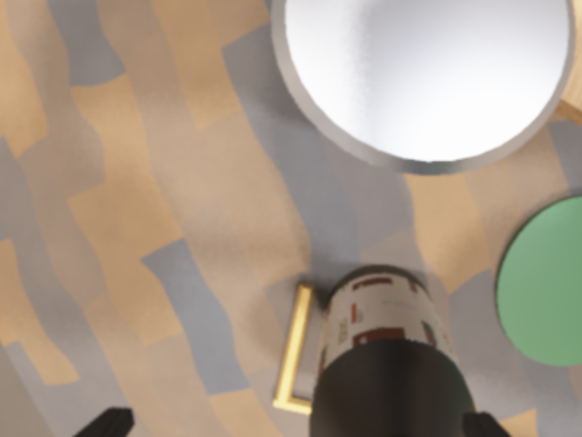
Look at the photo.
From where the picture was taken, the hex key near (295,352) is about 0.234 meters away.
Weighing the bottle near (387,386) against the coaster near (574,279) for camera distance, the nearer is the bottle.
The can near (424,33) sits 0.103 meters from the camera.
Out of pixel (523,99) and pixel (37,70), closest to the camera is pixel (523,99).
